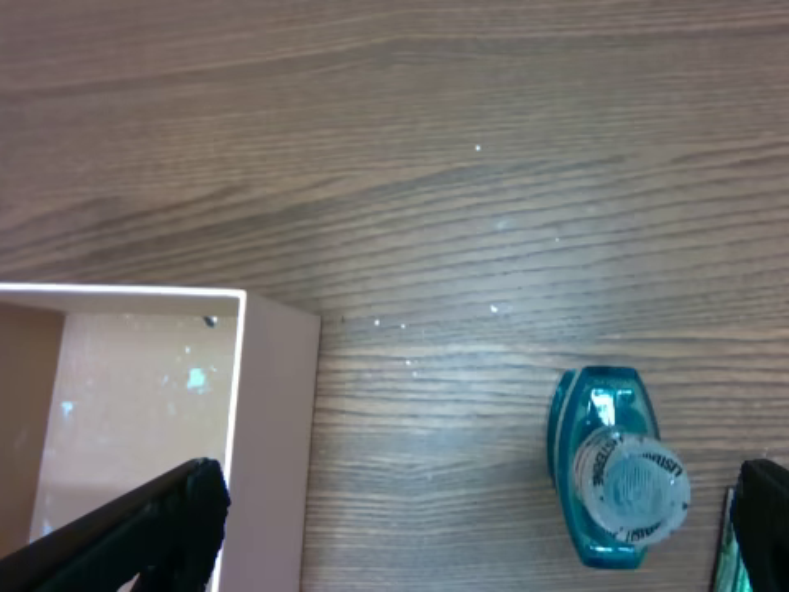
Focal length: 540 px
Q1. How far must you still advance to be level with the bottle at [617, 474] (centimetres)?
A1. 4.8 cm

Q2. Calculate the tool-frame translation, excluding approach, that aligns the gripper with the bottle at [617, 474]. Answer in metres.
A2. 0.042 m right / 0.041 m down

